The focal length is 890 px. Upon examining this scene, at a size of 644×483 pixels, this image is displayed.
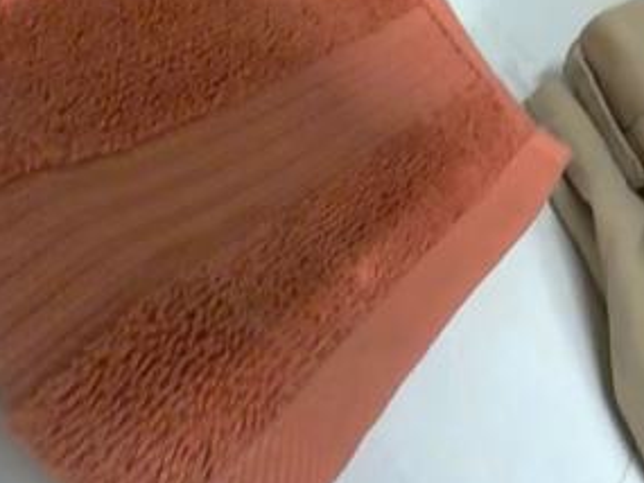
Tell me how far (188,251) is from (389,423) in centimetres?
6.8

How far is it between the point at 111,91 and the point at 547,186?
0.142m

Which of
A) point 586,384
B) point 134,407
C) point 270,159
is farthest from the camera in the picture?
point 586,384

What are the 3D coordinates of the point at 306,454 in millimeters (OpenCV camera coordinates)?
(-3, 45, 194)

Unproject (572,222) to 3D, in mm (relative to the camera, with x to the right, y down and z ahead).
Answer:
(84, -7, 295)

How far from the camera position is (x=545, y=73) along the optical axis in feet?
1.097

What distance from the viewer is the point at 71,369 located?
0.173m

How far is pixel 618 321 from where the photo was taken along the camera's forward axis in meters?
0.273

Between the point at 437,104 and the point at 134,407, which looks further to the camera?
the point at 437,104

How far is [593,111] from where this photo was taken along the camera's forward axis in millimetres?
298

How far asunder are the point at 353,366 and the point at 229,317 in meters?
0.033

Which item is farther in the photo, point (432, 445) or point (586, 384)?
point (586, 384)

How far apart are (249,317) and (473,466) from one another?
0.256 ft

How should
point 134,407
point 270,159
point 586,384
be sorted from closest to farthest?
point 134,407 → point 270,159 → point 586,384

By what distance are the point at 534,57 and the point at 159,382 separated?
21.6cm

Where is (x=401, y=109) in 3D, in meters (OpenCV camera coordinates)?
(0.023, -0.038, 0.253)

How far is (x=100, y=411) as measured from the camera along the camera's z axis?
172mm

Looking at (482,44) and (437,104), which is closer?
(437,104)

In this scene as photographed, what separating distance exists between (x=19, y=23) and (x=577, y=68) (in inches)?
7.40

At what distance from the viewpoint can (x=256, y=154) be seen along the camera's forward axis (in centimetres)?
21.9

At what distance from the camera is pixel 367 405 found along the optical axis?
0.684ft

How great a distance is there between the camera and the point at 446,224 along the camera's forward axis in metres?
0.243

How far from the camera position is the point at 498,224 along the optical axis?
0.844 ft
